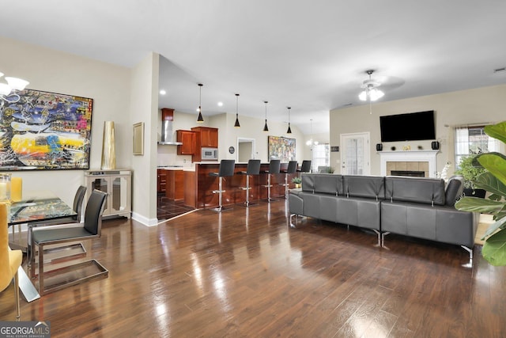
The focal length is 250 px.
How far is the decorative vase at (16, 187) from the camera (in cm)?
247.6
